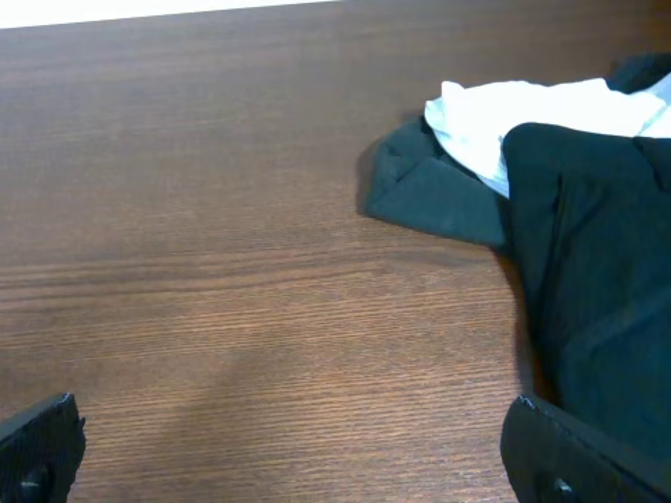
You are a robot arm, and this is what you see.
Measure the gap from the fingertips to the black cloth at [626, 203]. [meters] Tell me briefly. Distance is 0.277 metres.
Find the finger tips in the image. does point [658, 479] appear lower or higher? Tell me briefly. Point [658, 479] is lower in the image.
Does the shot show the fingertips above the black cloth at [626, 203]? No.
